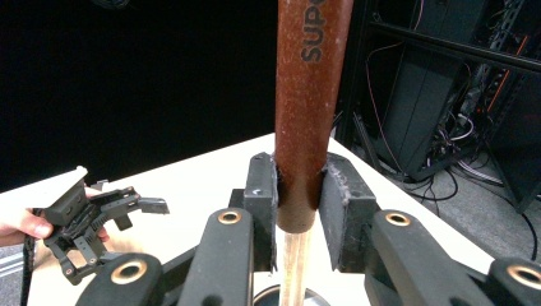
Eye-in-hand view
How far back from the lens is point (336, 31)?
=> 2.6 inches
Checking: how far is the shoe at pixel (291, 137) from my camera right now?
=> I can't see the shoe here.
Where in the image do you see the reddish-brown handle, and how far from the camera (in inches)?
=> (309, 107), 3.0 inches
is point (422, 70) closer than 30 inches to the camera
=> No
